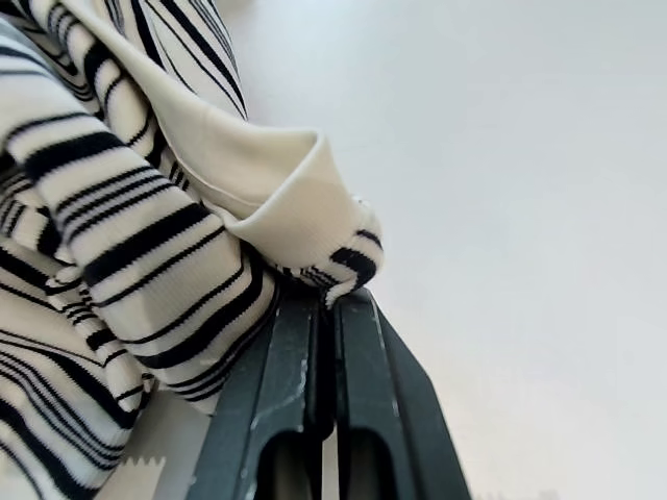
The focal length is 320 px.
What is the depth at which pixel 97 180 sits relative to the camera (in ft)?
0.210

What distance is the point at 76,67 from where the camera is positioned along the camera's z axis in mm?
78

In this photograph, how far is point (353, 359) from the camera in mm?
61

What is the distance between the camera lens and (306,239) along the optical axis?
0.225ft

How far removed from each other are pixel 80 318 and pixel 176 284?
1.43 inches

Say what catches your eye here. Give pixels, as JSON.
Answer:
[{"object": "cream ribbed band", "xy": [288, 207]}]

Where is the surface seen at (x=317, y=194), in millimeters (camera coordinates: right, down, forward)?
(-3, -15, 65)

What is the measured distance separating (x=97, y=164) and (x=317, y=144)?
45 mm

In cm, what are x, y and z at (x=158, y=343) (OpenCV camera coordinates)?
(-3.9, 1.7, 7.1)

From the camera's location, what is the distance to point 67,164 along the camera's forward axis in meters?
0.062

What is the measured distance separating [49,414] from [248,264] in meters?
0.073

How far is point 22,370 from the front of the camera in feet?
0.287

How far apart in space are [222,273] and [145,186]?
0.078 ft

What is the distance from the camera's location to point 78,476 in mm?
90

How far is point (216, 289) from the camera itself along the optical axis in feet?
0.236
